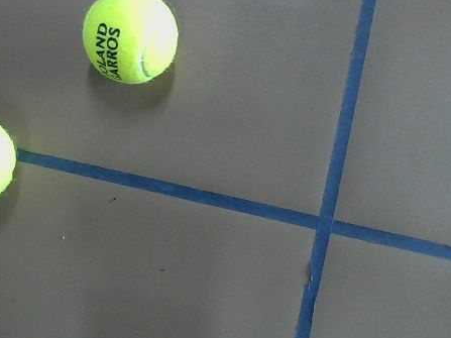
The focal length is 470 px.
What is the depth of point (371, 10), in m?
0.359
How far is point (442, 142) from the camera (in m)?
0.344
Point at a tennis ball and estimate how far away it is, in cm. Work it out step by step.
Location: (129, 24)
Edge pixels: (83, 35), (177, 35)
Size in pixels = 177 − 83 = 94 px
Actual size ≈ 6.5 cm
Depth = focal length × actual size ÷ size in pixels = 470 × 6.5 ÷ 94 = 32.5 cm
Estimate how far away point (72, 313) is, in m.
0.352
